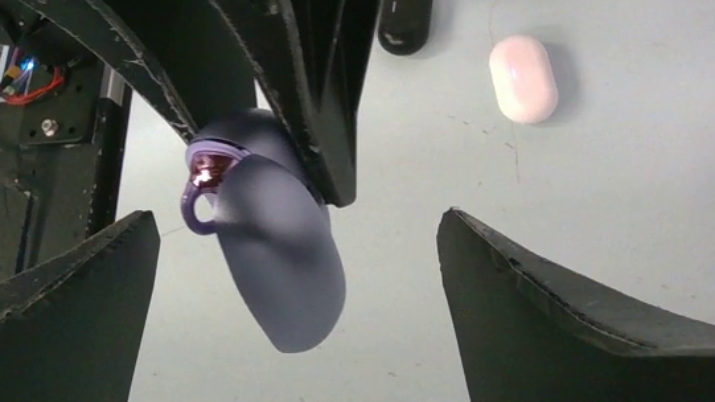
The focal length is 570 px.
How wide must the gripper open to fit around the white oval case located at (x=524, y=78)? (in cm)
~4.1 centimeters.
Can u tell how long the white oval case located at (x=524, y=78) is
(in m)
~0.065 meters.
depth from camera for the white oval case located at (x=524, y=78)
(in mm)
~388 millimeters.
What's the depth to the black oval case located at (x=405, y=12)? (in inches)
~16.9 inches.
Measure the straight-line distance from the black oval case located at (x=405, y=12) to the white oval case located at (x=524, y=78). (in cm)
~10.2 centimeters.
